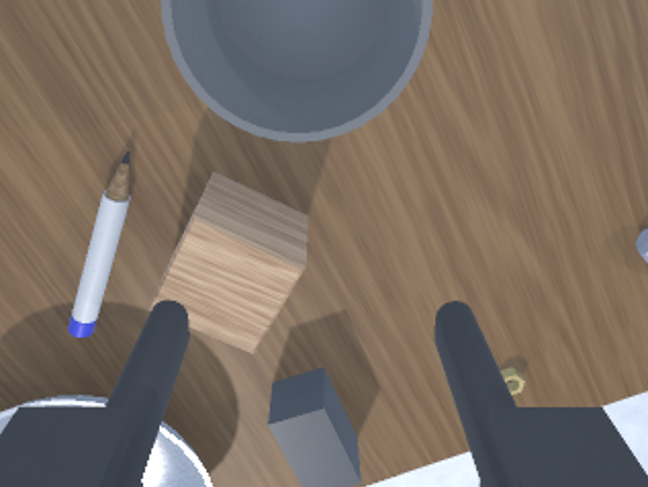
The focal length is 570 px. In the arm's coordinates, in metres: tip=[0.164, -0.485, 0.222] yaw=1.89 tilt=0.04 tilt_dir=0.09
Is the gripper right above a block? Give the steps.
Block: at (313, 432)
Spot straight below the gripper: (315, 132)
Gap right in the image ≈ -0.001 m
Gap up in the image ≈ -0.155 m
Image right, in the arm's axes = (cos(yaw), sin(yaw)) = (cos(1.89), sin(1.89)) = (-0.314, 0.949)
Image up, in the arm's axes = (-sin(yaw), cos(yaw)) = (-0.949, -0.314)
Move = gap right × image right + gap up × image up = -0.001 × (-0.314, 0.949) + (-0.155) × (-0.949, -0.314) = (0.147, 0.048) m
Target = tip + move = (0.164, -0.485) + (0.147, 0.048) = (0.311, -0.437) m
Length of the move = √(0.147² + 0.048²) = 0.155 m
Lined up (within 0.02 m)? 0.155 ≥ 0.02, so no
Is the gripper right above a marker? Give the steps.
Marker: at (101, 252)
Spot straight below the gripper: (315, 132)
Gap right in the image ≈ -0.105 m
Gap up in the image ≈ -0.058 m
Image right, in the arm's axes = (cos(yaw), sin(yaw)) = (cos(1.89), sin(1.89)) = (-0.314, 0.949)
Image up, in the arm's axes = (-sin(yaw), cos(yaw)) = (-0.949, -0.314)
Move = gap right × image right + gap up × image up = -0.105 × (-0.314, 0.949) + (-0.058) × (-0.949, -0.314) = (0.088, -0.081) m
Target = tip + move = (0.164, -0.485) + (0.088, -0.081) = (0.252, -0.566) m
Length of the move = √(0.088² + (-0.081)²) = 0.120 m
Lined up (within 0.02 m)? 0.120 ≥ 0.02, so no
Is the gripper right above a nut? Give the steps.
Nut: at (516, 379)
Spot straight below the gripper: (315, 132)
Gap right in the image ≈ 0.112 m
Gap up in the image ≈ -0.140 m
Image right, in the arm's axes = (cos(yaw), sin(yaw)) = (cos(1.89), sin(1.89)) = (-0.314, 0.949)
Image up, in the arm's axes = (-sin(yaw), cos(yaw)) = (-0.949, -0.314)
Move = gap right × image right + gap up × image up = 0.112 × (-0.314, 0.949) + (-0.140) × (-0.949, -0.314) = (0.098, 0.150) m
Target = tip + move = (0.164, -0.485) + (0.098, 0.150) = (0.262, -0.335) m
Length of the move = √(0.098² + 0.150²) = 0.179 m
Lined up (within 0.02 m)? 0.179 ≥ 0.02, so no
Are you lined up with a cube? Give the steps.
Cube: at (236, 262)
Spot straight below the gripper: (315, 132)
Gap right in the image ≈ -0.032 m
Gap up in the image ≈ -0.041 m
Image right, in the arm's axes = (cos(yaw), sin(yaw)) = (cos(1.89), sin(1.89)) = (-0.314, 0.949)
Image up, in the arm's axes = (-sin(yaw), cos(yaw)) = (-0.949, -0.314)
Move = gap right × image right + gap up × image up = -0.032 × (-0.314, 0.949) + (-0.041) × (-0.949, -0.314) = (0.049, -0.017) m
Target = tip + move = (0.164, -0.485) + (0.049, -0.017) = (0.213, -0.502) m
Length of the move = √(0.049² + (-0.017)²) = 0.052 m
Lined up (within 0.02 m)? 0.052 ≥ 0.02, so no
